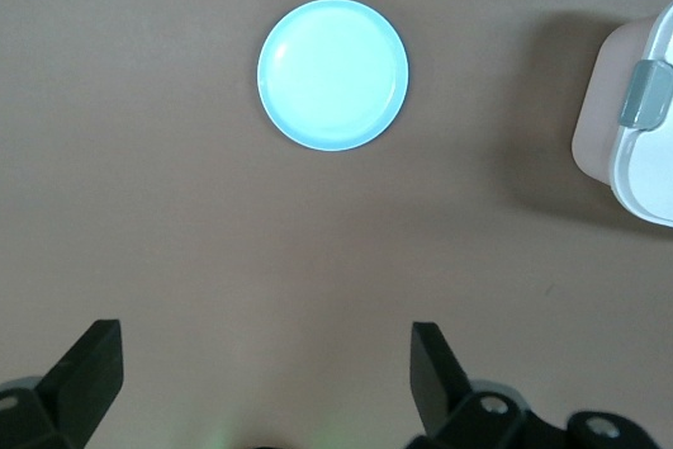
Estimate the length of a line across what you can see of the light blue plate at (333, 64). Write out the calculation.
True size ≈ 18.5 cm
Edge pixels: (257, 74), (407, 74)
Size in the image = 407 − 257 = 150 px
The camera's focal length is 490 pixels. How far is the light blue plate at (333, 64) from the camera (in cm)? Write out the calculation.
Distance from the camera = focal length × true size / size in the image = 490 × 18.5 / 150 = 60.4 cm
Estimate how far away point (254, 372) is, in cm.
70.1
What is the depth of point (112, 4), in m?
0.619
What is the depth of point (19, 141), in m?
0.655
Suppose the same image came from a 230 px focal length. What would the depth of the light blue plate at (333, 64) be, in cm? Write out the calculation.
Distance from the camera = focal length × true size / size in the image = 230 × 18.5 / 150 = 28.4 cm
